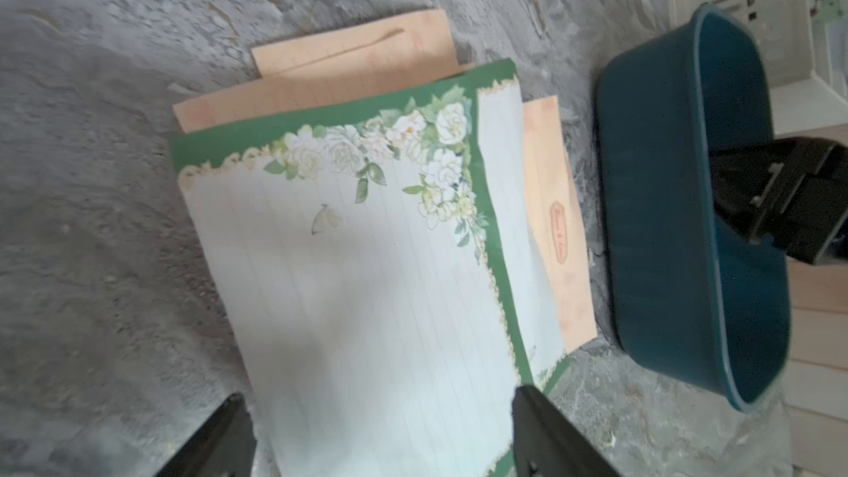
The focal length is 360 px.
How much further along its pointing direction must the tool tip go to reach the level of the dark teal storage box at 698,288 (cm)? The dark teal storage box is 10.1 cm ahead.
How far is the fingertip position from the stationery paper sheet at 354,225 (cm)? 6.0 cm away.
Do I correct left or right to get aligned with the dark teal storage box? Easy: right.
